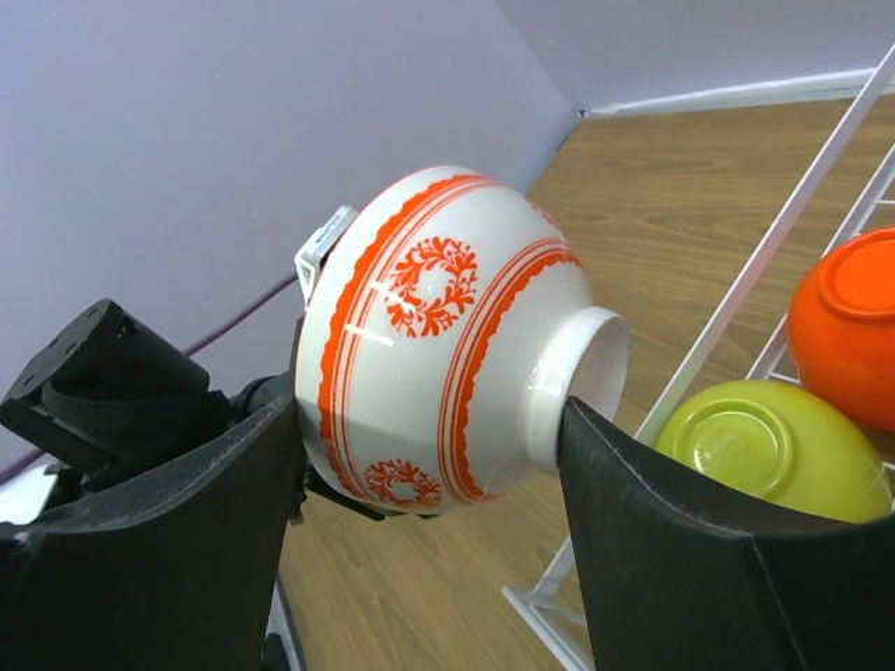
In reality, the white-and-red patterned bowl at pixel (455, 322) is 89 millimeters wide.
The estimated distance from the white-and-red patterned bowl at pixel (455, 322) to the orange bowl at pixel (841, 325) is 230 millimeters.
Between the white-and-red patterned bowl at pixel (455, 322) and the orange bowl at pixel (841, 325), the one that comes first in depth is the white-and-red patterned bowl.
